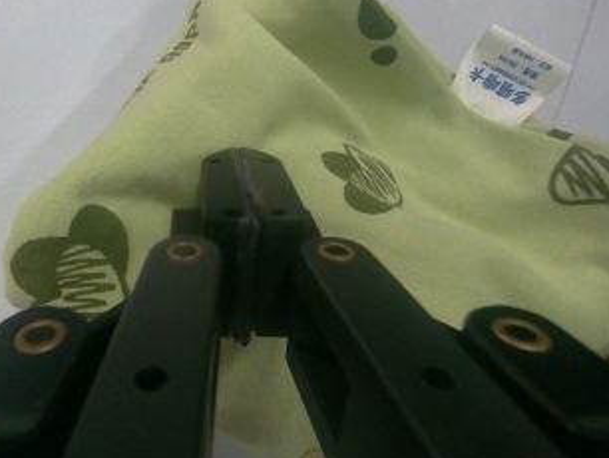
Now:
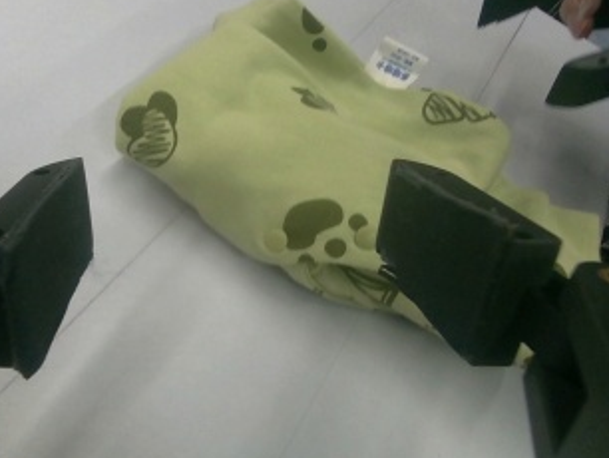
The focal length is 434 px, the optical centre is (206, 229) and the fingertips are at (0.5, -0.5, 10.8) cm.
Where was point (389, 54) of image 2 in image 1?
[495, 57]
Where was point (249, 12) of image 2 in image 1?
out of view
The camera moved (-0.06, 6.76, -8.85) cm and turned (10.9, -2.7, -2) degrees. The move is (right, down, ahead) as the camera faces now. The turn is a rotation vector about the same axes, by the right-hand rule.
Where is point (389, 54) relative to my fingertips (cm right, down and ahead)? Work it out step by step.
Match in image 1: (495, 57)
Lens distortion: small
Corrected for the turn = (495, 57) rotated by (-10.9, 2.7, 2) degrees = (513, 153)
Shift in x = 513 - 389 = 124 px
Pixels from centre = 513 - 206 = 307 px
Depth = (focal length * move right - pixels from centre * move ahead) / shift = (434 * (-0.06) - 307 * (-8.85)) / 124 = (-26.04 - (-2716.95)) / 124 = 2690.91 / 124 = 21.7 cm
Right of the camera = (x - centre x) * depth / focal length = (389 - 206) * 21.7 / 434 = 9.2 cm
Down from the camera = (y - centre y) * depth / focal length = (54 - 229) * 21.7 / 434 = -8.8 cm
From the fingertips = (right, down, depth) - fingertips = (9.2, -8.8, 21.7) - (0.5, -0.5, 10.8) = (8.7, -8.3, 10.9) cm
Would the fingertips close on that exact spot? no
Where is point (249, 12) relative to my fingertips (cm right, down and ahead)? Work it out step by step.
Match in image 1: out of view, so can't triangulate
Estimated depth ≈ 21.1 cm
Right of the camera = (x - centre x) * depth / focal length = (249 - 206) * 21.1 / 434 = 2.1 cm
Down from the camera = (y - centre y) * depth / focal length = (12 - 229) * 21.1 / 434 = -10.6 cm
From the fingertips = (right, down, depth) - fingertips = (2.1, -10.6, 21.1) - (0.5, -0.5, 10.8) = (1.6, -10.1, 10.3) cm
Would the fingertips close on that exact spot? no
